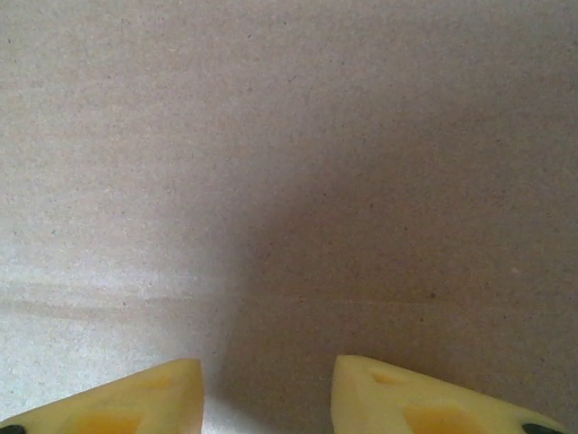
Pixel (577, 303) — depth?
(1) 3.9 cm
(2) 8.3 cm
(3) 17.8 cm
(2) 8.3 cm
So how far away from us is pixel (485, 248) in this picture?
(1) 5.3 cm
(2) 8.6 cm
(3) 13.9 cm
(2) 8.6 cm
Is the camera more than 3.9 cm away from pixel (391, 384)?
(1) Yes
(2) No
(1) Yes
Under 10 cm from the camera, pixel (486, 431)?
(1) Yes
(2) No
(1) Yes
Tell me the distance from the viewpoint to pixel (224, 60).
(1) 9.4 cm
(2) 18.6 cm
(1) 9.4 cm
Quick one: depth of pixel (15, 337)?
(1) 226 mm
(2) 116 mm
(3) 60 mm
(2) 116 mm
